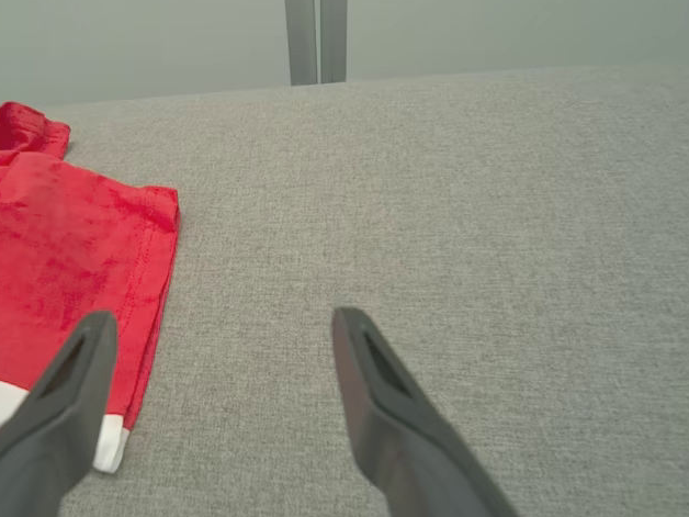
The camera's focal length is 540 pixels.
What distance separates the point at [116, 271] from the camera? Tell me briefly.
In camera coordinates, the point at [116, 271] has a depth of 9.8in.
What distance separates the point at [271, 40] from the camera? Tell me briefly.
In camera coordinates, the point at [271, 40] has a depth of 28.1in.
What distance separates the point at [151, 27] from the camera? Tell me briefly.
In camera coordinates, the point at [151, 27] has a depth of 27.1in.
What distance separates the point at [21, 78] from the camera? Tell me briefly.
In camera coordinates, the point at [21, 78] has a depth of 28.2in.
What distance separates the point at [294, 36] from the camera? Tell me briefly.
In camera coordinates, the point at [294, 36] has a depth of 28.2in.
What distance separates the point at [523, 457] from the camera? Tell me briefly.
In camera coordinates, the point at [523, 457] has a depth of 8.0in.
